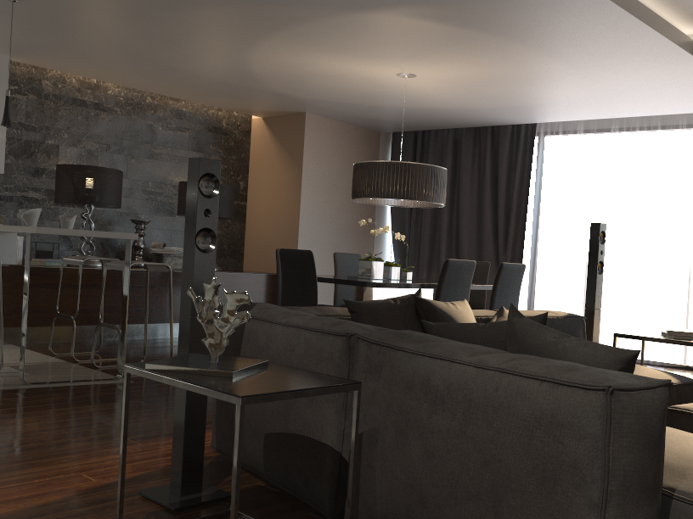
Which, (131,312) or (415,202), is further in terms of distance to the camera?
(131,312)

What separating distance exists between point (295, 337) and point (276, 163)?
6.03 m

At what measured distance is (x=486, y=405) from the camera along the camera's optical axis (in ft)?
6.54

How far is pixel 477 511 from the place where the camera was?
196 centimetres

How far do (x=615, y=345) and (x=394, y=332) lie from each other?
2.59m

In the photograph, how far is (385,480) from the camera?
229 centimetres

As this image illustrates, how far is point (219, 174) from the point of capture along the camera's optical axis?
2.84 meters

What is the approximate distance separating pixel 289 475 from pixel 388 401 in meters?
0.70

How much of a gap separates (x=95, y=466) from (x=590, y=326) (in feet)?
10.5

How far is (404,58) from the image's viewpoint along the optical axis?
582cm

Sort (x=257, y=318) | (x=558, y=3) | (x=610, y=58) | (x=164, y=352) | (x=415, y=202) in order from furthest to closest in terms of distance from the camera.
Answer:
(x=164, y=352) > (x=415, y=202) > (x=610, y=58) > (x=558, y=3) > (x=257, y=318)

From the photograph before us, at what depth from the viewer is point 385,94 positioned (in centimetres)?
715

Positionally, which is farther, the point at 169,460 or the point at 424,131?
the point at 424,131

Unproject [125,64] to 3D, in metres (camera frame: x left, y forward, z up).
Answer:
(1.94, 6.77, 1.72)

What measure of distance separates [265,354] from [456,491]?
1.18m

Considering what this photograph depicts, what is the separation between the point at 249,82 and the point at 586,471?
597cm

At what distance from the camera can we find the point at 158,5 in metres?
5.01

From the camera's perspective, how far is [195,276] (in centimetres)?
279

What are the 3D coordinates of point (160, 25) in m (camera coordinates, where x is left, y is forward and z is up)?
(1.32, 5.45, 1.67)

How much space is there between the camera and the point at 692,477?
1944 millimetres

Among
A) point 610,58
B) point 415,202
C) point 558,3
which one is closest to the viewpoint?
point 558,3

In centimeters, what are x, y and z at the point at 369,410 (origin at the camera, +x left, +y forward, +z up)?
(-8, 240, -49)

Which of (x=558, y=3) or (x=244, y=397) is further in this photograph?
(x=558, y=3)
